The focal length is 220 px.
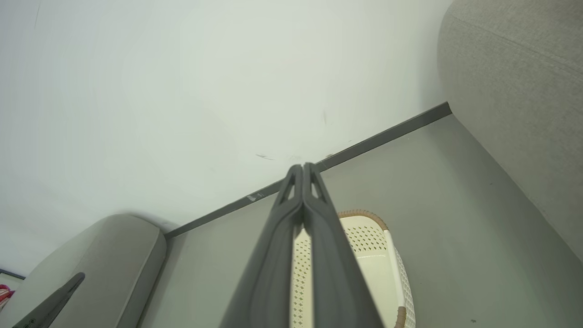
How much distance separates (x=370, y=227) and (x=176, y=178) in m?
0.755

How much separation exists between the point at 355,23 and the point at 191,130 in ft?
1.792

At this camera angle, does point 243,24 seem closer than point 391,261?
No

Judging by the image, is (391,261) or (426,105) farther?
(426,105)

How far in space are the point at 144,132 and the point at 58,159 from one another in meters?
0.448

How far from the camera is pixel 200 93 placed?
61.0 cm

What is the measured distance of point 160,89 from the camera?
1.997ft

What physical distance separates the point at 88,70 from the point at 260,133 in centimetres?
48.7

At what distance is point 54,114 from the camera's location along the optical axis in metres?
0.675

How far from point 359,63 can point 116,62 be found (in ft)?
2.003

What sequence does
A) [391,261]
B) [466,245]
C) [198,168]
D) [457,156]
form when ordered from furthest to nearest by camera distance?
[198,168] → [457,156] → [466,245] → [391,261]

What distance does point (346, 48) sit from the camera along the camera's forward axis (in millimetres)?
505

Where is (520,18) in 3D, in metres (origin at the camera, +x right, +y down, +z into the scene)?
(0.254, -0.162, 0.232)

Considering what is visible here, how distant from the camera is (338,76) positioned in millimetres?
555

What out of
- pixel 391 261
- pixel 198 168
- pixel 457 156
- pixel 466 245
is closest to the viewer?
pixel 391 261

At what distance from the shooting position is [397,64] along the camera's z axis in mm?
523

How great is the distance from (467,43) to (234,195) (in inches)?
33.46

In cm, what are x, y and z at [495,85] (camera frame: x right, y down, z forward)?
(25.6, -9.8, 27.2)

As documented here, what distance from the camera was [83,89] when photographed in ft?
2.000

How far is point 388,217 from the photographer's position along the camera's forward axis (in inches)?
21.64

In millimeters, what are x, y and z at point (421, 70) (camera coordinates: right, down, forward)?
(309, -224, 530)

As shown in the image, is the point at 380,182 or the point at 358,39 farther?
the point at 380,182

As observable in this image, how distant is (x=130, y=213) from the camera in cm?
110.1
